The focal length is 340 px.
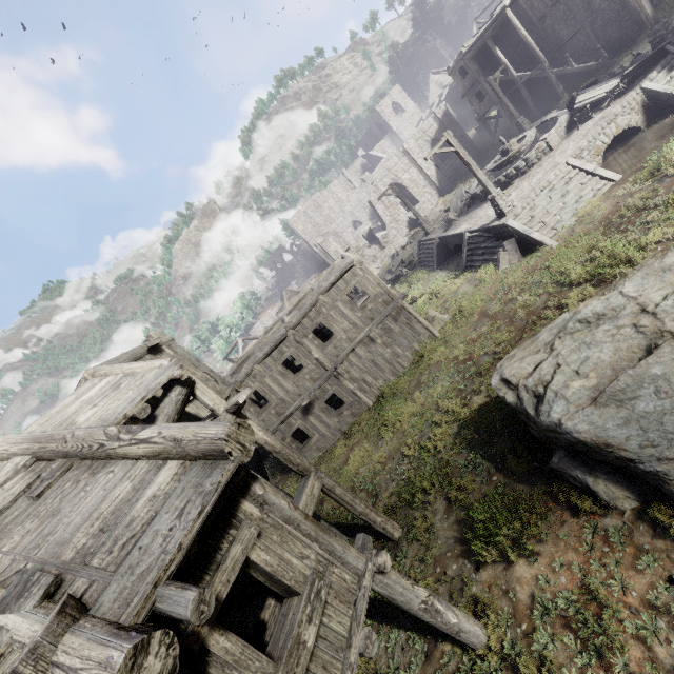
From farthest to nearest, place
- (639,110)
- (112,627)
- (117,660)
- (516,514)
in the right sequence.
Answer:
(639,110)
(516,514)
(112,627)
(117,660)

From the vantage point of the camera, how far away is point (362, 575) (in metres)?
5.18

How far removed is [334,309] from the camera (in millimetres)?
15422

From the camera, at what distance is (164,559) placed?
10.8 feet

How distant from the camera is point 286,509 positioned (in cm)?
498

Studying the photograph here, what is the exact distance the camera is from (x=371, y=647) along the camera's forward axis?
4.56 m

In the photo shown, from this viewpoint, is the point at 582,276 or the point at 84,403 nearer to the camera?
the point at 84,403

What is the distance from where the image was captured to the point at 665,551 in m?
5.21

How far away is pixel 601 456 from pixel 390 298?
10.6 m

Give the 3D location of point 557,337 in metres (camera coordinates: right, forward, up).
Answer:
(4.78, 7.30, -0.01)

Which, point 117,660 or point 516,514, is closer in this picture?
point 117,660

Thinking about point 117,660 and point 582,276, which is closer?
point 117,660

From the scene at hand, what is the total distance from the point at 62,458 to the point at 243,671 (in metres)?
4.31

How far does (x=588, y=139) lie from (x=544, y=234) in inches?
191

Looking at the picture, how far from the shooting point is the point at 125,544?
369cm

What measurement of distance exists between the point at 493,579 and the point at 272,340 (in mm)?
11707

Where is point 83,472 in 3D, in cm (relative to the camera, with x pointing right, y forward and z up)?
(-383, 509, -205)

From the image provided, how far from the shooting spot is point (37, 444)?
5797 mm

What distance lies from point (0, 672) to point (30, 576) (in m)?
0.83

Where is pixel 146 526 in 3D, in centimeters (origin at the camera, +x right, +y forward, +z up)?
(-215, 382, -214)

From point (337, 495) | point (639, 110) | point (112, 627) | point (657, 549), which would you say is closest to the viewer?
point (112, 627)

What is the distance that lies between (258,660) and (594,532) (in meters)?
5.93

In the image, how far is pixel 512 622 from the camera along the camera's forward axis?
6.00 meters
